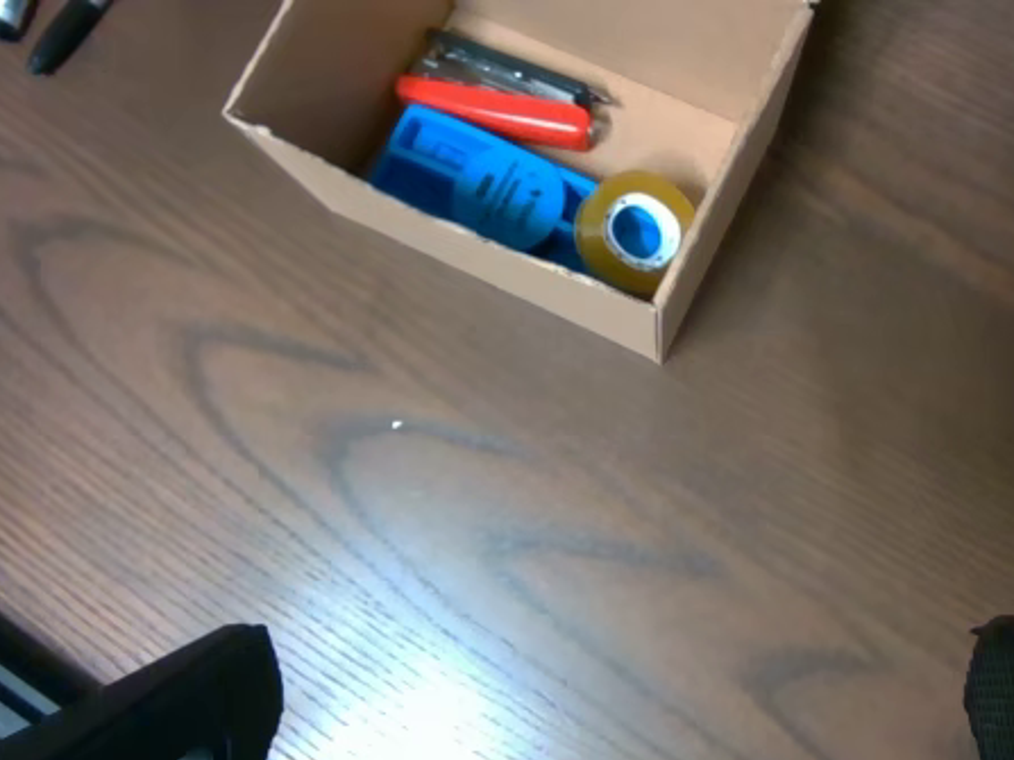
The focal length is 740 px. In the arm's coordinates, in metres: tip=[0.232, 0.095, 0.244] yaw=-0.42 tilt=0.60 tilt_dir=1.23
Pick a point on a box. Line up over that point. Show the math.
Box: pixel (690, 60)
Where the gripper would land: (648, 571)
Error right in the image ≈ 0.021 m
Error up in the image ≈ 0.233 m
Image right, in the arm's axes = (cos(yaw), sin(yaw)) = (cos(-0.42), sin(-0.42)) = (0.913, -0.408)
Image up, in the arm's axes = (-sin(yaw), cos(yaw)) = (0.408, 0.913)
Move = error right · image right + error up · image up = 0.021 · (0.913, -0.408) + 0.233 · (0.408, 0.913) = (0.114, 0.204) m
New position = tip + move = (0.232, 0.095) + (0.114, 0.204) = (0.346, 0.299) m
Distance to move = √(0.114² + 0.204²) = 0.234 m
Lined up before the move (within 0.02 m)? 0.234 ≥ 0.02, so no
